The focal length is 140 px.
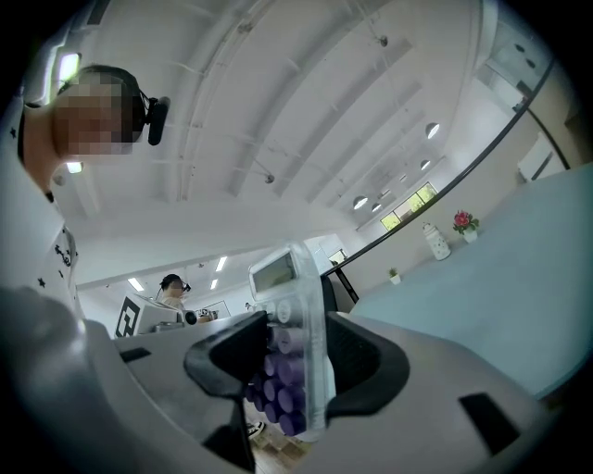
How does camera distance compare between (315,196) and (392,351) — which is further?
(315,196)

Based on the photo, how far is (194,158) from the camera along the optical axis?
1639mm

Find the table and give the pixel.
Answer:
(500,278)

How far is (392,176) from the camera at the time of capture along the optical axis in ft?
16.455

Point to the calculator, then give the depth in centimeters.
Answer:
(295, 356), 8.0 centimeters

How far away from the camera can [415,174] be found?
4.518m

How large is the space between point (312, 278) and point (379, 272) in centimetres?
88.3

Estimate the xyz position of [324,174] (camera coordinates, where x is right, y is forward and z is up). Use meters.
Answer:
(0.896, 4.188, 2.103)

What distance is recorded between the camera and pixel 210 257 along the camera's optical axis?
2235 millimetres

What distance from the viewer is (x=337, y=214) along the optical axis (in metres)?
5.993

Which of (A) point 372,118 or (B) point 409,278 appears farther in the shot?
(A) point 372,118

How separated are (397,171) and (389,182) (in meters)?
0.577

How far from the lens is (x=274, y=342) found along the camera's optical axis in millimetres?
89

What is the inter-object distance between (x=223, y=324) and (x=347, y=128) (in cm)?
435.0

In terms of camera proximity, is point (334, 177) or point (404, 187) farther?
point (404, 187)

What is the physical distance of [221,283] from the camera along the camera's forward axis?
514.3 centimetres

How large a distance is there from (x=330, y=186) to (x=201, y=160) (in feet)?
12.718

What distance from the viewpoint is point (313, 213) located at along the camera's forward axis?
15.607ft

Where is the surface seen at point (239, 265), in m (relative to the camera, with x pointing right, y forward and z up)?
(-2.067, 4.794, -0.913)
